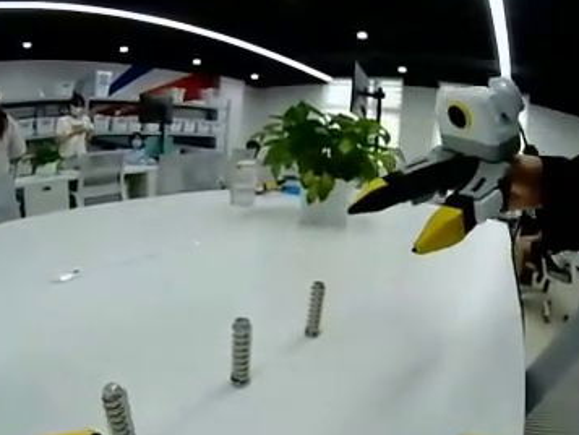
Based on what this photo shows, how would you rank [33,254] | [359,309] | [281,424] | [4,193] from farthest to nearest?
1. [4,193]
2. [33,254]
3. [359,309]
4. [281,424]

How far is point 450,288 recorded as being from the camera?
52.6 cm

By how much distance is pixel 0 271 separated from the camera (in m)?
0.42

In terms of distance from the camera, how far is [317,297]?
331 millimetres

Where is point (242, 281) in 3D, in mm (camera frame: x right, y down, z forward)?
(-67, 90, 475)

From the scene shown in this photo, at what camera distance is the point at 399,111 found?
5.82 metres

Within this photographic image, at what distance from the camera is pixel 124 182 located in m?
3.00

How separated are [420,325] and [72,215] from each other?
0.94 meters

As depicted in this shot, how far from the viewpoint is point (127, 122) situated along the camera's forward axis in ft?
16.93

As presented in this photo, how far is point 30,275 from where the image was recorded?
16.48 inches

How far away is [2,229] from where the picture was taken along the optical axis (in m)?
0.69

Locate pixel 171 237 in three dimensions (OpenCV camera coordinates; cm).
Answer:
(-24.3, 3.6, 67.8)

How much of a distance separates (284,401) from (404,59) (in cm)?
597.4

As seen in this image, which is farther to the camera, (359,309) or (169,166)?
(169,166)

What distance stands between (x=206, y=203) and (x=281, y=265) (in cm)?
65.0

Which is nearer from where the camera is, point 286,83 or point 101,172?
point 101,172

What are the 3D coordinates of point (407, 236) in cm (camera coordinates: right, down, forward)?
(32.8, 4.4, 91.4)

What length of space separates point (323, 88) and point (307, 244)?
6.42 metres

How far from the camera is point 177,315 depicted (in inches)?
14.05

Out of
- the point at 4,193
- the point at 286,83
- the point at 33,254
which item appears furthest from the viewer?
the point at 286,83

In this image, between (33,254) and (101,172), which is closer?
(33,254)

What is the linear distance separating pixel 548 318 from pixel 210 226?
3.05 m

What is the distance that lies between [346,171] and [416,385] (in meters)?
0.68
